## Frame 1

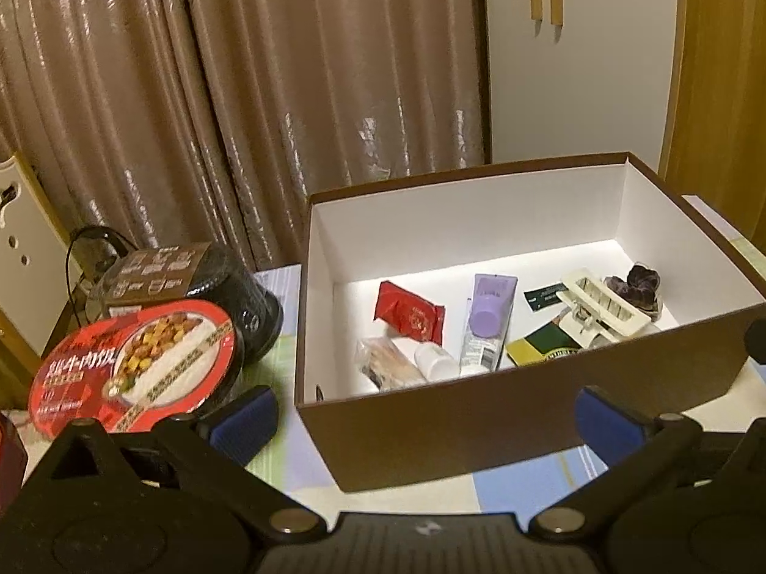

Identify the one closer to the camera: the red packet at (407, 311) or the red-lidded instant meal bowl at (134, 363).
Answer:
red-lidded instant meal bowl
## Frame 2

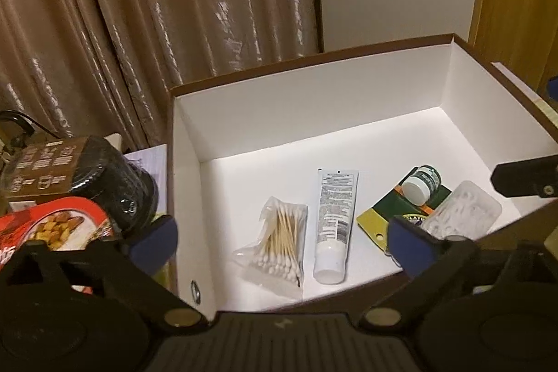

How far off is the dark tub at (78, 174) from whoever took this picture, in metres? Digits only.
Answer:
0.30
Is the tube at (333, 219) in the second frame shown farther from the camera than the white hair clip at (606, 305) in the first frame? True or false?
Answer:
False
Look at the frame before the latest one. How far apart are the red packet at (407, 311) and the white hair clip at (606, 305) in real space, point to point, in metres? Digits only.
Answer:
0.18
